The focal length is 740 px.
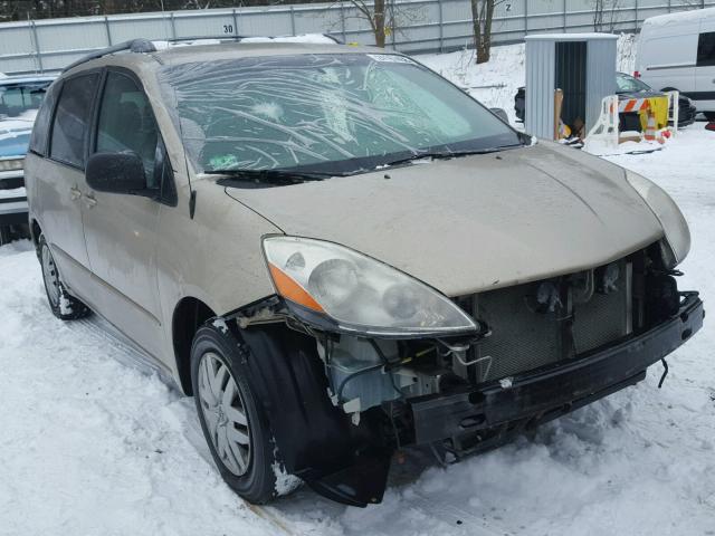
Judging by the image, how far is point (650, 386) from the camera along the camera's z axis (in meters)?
3.66

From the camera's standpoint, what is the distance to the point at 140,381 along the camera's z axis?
13.3 ft

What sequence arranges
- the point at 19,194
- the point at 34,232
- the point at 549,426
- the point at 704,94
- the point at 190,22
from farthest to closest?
the point at 190,22, the point at 704,94, the point at 19,194, the point at 34,232, the point at 549,426

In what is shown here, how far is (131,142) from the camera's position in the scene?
3.56 meters

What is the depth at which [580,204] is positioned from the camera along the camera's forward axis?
284 centimetres

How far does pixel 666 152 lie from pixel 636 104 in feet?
6.59

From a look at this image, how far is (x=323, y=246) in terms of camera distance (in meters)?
2.46

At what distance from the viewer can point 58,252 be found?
4.85 meters

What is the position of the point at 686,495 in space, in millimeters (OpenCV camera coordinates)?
(1237, 855, 2770)

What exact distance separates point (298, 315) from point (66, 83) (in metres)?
3.17

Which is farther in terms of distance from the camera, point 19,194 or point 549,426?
point 19,194

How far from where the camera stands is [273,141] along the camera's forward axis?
127 inches

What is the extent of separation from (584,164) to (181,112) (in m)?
1.83

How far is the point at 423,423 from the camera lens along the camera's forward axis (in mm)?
2373

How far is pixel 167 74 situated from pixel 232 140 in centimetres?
58

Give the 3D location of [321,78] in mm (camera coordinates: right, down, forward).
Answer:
(-180, -939, 3650)

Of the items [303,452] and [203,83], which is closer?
[303,452]

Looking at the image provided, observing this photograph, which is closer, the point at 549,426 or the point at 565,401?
the point at 565,401

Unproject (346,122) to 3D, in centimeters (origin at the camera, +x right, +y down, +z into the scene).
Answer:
(-5, -67, 340)

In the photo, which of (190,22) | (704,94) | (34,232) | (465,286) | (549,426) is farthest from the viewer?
(190,22)

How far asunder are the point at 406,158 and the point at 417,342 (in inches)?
40.6

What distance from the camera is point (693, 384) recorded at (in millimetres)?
3666

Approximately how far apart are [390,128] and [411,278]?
1.27 metres
